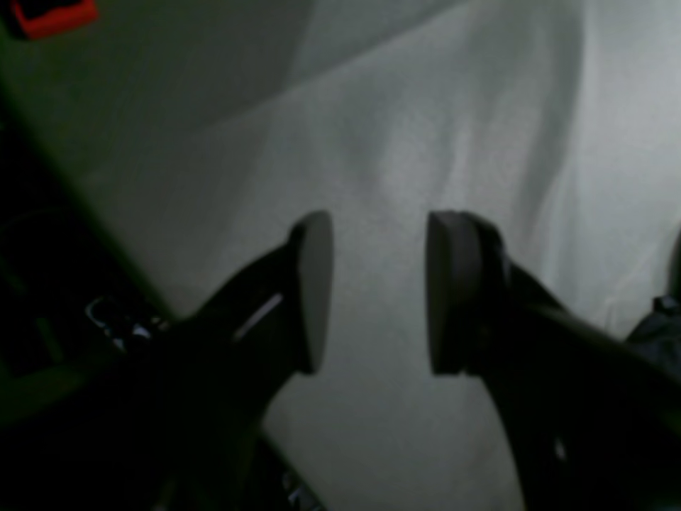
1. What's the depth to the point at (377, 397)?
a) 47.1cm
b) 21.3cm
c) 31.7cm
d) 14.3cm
b
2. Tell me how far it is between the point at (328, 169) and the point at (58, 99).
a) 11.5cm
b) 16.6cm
a
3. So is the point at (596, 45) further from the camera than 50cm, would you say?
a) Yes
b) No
b
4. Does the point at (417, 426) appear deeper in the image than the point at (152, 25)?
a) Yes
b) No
a
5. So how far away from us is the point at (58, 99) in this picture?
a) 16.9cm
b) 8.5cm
a
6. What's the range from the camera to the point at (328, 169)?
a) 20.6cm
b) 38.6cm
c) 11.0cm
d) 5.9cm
a
